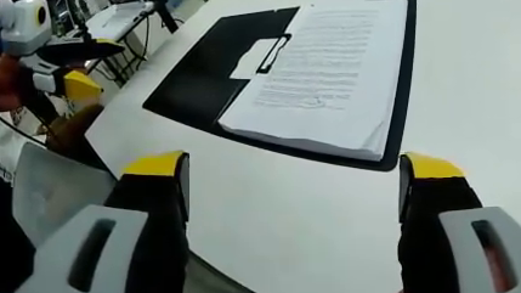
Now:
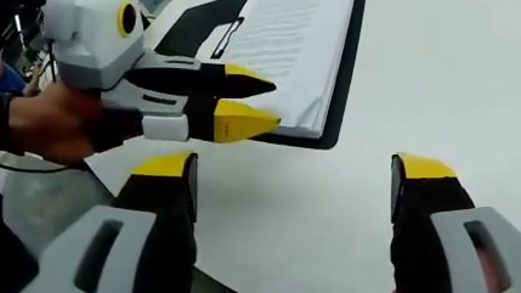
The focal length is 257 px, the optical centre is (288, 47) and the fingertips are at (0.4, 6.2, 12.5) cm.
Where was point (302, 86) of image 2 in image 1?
[364, 110]
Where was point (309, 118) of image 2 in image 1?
[373, 141]
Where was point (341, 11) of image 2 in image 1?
[395, 40]
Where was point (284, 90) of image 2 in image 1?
[347, 113]
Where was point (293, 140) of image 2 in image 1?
[354, 162]
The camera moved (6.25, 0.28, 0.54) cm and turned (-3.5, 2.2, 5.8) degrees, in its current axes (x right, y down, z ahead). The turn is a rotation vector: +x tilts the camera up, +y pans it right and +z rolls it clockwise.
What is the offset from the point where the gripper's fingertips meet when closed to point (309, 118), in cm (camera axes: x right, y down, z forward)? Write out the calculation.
Same point in image 1: (373, 141)
Lens distortion: too large to triangulate
Depth ≈ 23.3 cm
Right of the camera ≈ 1.9 cm
Down from the camera ≈ 6.6 cm
From the fingertips = (right, down, depth) - fingertips = (1.9, 6.6, 23.3) - (0.4, 6.2, 12.5) = (1.5, 0.4, 10.8) cm
Would the fingertips close on that exact spot? no
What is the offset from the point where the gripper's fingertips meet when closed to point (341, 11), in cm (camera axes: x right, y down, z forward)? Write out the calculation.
Same point in image 1: (395, 40)
Lens distortion: too large to triangulate
Depth ≈ 33.5 cm
Right of the camera = (x - centre x) × depth / focal length = (341 - 288) × 33.5 / 257 = 6.9 cm
Down from the camera = (y - centre y) × depth / focal length = (11 - 47) × 33.5 / 257 = -4.7 cm
From the fingertips = (right, down, depth) - fingertips = (6.9, -4.7, 33.5) - (0.4, 6.2, 12.5) = (6.5, -10.9, 21.0) cm
Would the fingertips close on that exact spot? no
